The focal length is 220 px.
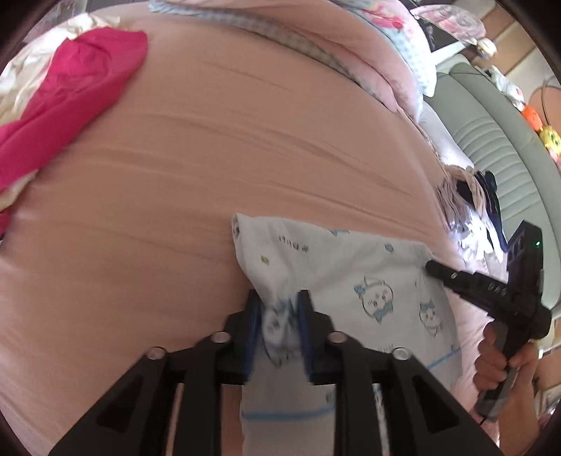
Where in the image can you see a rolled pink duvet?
[350,46]

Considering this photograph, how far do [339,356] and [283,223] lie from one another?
0.095 metres

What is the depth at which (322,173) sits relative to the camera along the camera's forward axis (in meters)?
0.206

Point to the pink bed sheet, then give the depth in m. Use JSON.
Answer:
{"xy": [210, 158], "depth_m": 0.155}

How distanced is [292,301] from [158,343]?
0.261 ft

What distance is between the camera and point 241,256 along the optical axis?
124mm

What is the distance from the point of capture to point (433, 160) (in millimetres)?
505

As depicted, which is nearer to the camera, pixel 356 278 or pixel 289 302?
pixel 289 302

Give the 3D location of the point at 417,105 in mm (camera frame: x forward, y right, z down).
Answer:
(472, 433, -417)

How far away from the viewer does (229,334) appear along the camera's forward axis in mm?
78

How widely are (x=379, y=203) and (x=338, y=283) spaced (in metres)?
0.136

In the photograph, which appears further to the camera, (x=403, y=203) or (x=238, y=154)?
(x=403, y=203)

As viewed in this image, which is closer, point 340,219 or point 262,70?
point 340,219

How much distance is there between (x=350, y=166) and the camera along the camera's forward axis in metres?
0.237

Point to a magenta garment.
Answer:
[66,116]

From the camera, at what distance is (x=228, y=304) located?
11.9 centimetres

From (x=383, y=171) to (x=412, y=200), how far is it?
0.071 m

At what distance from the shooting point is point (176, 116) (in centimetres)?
15.8

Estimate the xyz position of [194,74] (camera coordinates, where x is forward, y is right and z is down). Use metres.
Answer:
(0.195, -0.103, -0.204)

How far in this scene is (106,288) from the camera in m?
0.090
